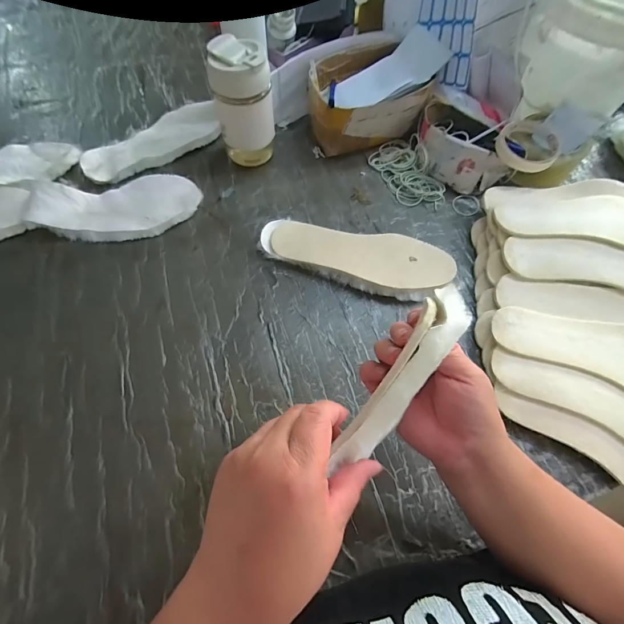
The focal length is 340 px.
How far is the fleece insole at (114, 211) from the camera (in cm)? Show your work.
Edges: (26, 217), (201, 202)
True size ~ 25.4 cm
Size in pixels = sqrt((201 - 26)**2 + (217 - 202)**2) = 176 px
Distance = focal length * true size / size in pixels = 340 * 25.4 / 176 = 49.1 cm
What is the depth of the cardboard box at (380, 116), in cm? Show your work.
Edges: (309, 111), (435, 81)
True size ~ 21.7 cm
Size in pixels = sqrt((435 - 309)**2 + (111 - 81)**2) = 130 px
Distance = focal length * true size / size in pixels = 340 * 21.7 / 130 = 56.8 cm
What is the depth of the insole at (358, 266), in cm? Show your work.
Edges: (259, 237), (454, 278)
True size ~ 27.9 cm
Size in pixels = sqrt((454 - 259)**2 + (278 - 237)**2) = 199 px
Distance = focal length * true size / size in pixels = 340 * 27.9 / 199 = 47.7 cm
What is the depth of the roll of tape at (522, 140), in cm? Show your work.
Edges: (494, 146), (560, 146)
True size ~ 9.6 cm
Size in pixels = 560 - 494 = 66 px
Distance = focal length * true size / size in pixels = 340 * 9.6 / 66 = 49.5 cm
